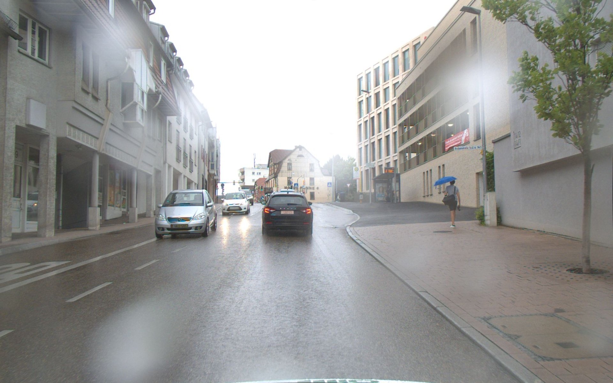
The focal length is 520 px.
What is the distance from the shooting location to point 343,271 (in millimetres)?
9929

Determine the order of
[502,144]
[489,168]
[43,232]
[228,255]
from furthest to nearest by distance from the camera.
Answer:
[489,168] → [502,144] → [43,232] → [228,255]

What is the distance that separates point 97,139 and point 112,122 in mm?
1224

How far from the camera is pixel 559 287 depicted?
24.8 ft

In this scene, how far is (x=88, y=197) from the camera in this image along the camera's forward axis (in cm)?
2549

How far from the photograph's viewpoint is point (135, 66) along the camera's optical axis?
23.3 m

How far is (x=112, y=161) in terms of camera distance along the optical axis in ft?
84.5

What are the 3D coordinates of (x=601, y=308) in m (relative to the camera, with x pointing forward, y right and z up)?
(6.33, 3.55, -1.40)

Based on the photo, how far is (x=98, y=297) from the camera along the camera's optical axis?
299 inches

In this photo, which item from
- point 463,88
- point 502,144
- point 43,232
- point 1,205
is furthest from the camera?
point 463,88

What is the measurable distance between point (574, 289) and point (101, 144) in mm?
18969

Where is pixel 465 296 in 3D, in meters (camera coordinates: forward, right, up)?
(7.30, 2.19, -1.46)

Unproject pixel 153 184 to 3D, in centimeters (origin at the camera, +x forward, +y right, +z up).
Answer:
(3012, -924, 22)

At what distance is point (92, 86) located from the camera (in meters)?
20.2

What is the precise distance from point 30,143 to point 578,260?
18.8m

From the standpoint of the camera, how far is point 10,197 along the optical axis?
618 inches

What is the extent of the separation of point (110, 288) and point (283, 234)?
10181 mm

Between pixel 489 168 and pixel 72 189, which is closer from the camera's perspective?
pixel 489 168

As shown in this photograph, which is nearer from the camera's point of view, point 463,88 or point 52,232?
point 52,232

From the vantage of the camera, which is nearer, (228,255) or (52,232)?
(228,255)

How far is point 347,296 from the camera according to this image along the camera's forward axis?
7.51 metres

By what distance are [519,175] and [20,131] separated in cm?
1703

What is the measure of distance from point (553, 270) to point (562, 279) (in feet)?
2.33
